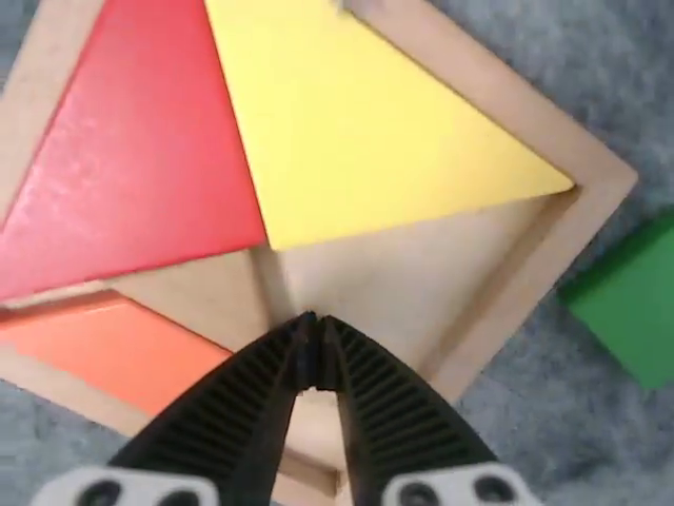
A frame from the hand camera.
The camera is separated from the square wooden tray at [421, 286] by 4.8 in.
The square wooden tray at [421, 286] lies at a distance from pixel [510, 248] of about 0.9 in.
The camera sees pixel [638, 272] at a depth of 4.6 in.
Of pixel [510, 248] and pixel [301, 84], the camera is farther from pixel [510, 248].
